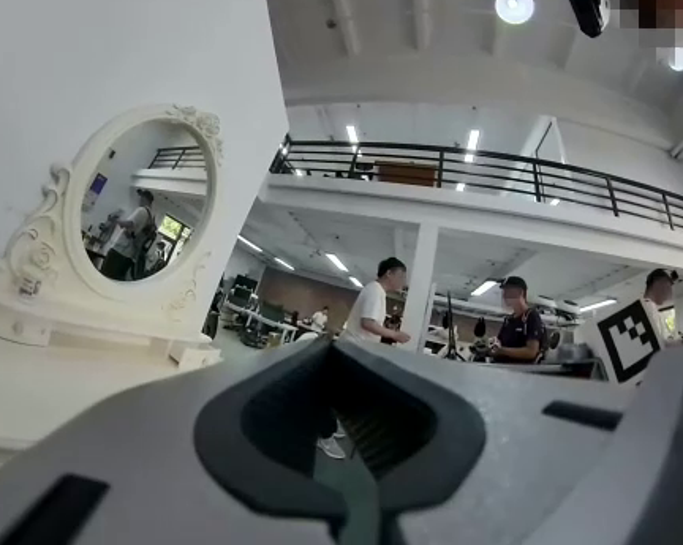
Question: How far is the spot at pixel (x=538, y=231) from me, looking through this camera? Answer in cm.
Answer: 238.5 cm.

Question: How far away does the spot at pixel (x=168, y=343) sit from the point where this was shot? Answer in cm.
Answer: 70.9 cm.

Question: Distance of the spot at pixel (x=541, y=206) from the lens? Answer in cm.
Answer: 234.8 cm.

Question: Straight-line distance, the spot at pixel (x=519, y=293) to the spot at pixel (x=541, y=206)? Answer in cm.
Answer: 145.3 cm.

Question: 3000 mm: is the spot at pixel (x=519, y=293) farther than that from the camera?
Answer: No.

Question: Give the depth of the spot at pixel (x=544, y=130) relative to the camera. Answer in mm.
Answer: 3092 mm.

